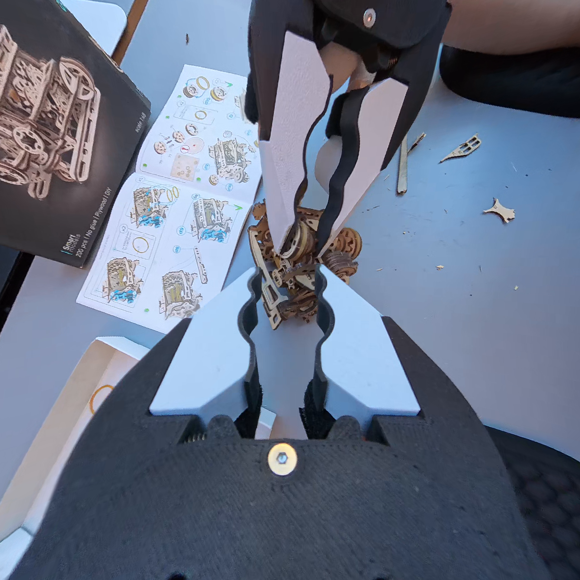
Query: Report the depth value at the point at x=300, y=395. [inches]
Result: 8.7 in.
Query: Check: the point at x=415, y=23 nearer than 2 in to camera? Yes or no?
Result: No.
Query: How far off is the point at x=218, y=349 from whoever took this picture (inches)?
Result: 3.2 in.
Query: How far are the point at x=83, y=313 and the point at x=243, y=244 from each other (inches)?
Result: 6.9 in.
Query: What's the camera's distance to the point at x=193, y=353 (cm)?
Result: 7.9 cm.
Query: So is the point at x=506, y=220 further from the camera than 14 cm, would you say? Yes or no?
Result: Yes.
